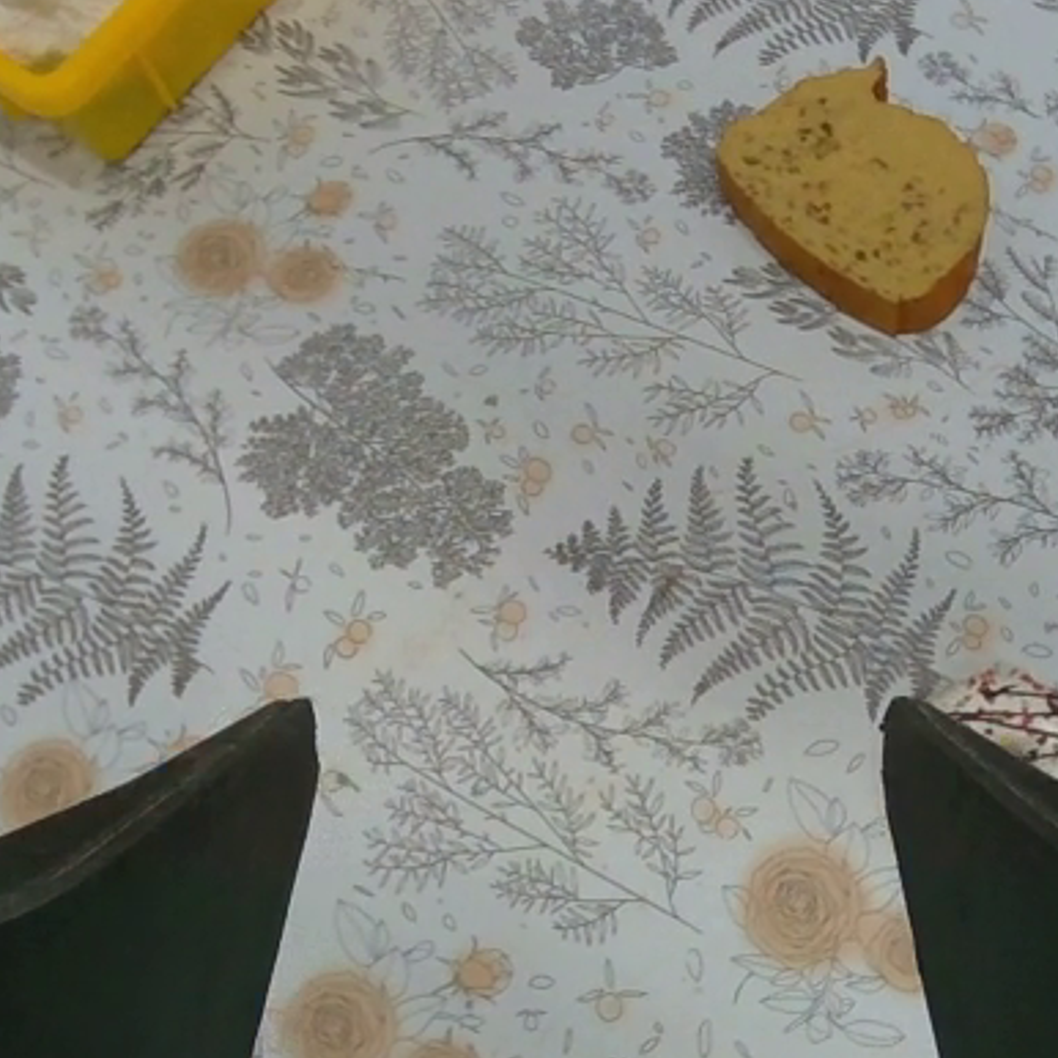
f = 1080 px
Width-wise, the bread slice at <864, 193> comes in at 11.3 centimetres.
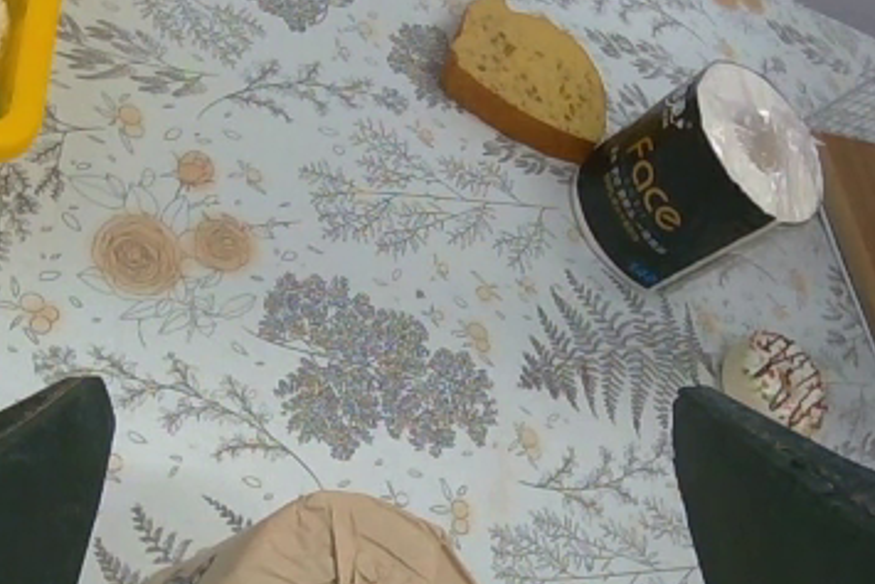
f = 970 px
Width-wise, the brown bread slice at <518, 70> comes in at 10.5 centimetres.
